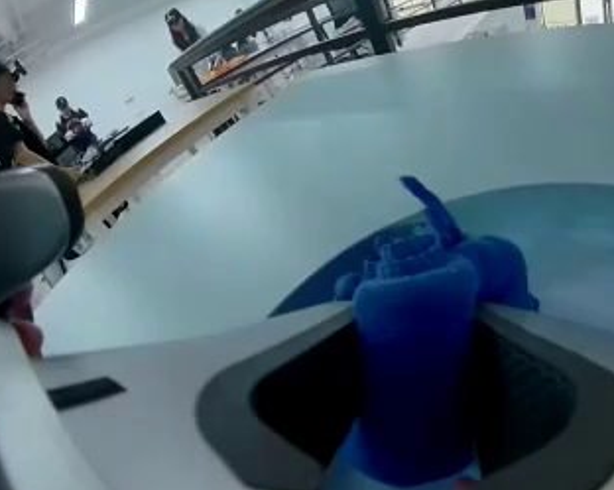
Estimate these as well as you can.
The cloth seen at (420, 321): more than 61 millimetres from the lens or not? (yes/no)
yes
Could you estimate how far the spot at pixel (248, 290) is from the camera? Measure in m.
That's 0.227 metres.
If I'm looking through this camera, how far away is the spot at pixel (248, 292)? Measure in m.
About 0.226 metres from the camera.
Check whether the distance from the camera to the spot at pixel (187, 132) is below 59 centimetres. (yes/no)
no
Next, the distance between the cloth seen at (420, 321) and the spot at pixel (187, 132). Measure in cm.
Looks like 108.4 centimetres.
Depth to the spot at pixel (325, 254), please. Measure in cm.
It's 21.2 centimetres away.
